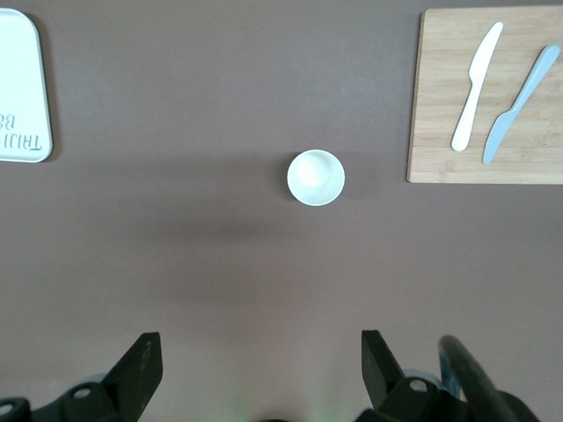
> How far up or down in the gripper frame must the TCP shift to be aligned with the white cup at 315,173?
Up 0.077 m.
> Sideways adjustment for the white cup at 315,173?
Right 0.063 m.
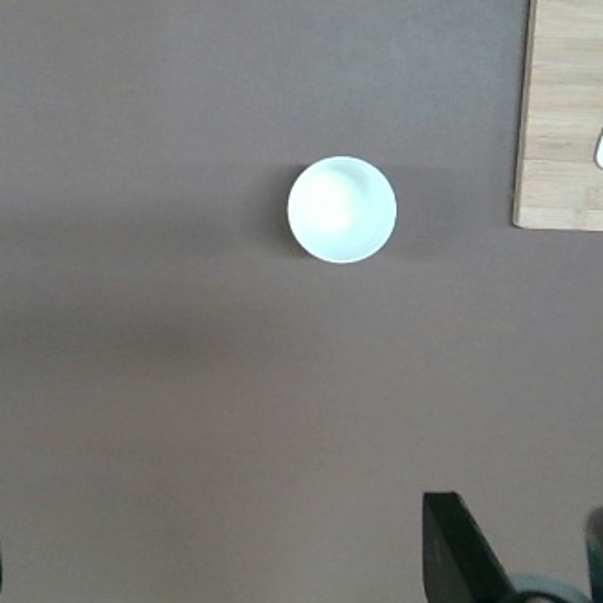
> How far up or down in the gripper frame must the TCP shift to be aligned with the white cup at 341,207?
Up 0.040 m.
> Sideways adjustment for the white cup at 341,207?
Right 0.083 m.
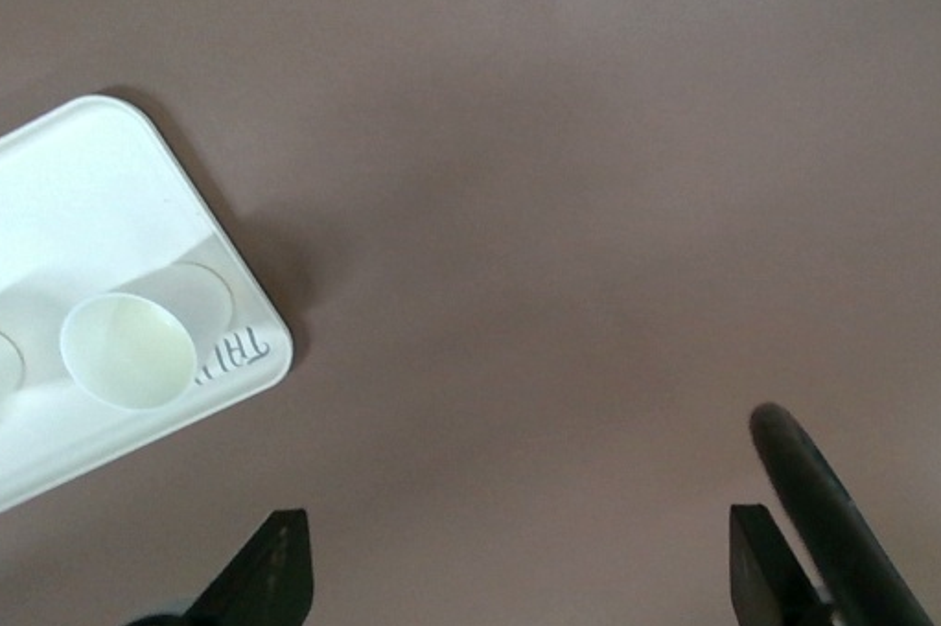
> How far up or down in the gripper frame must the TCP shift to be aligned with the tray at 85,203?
Up 0.060 m.
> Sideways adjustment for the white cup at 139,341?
Left 0.246 m.
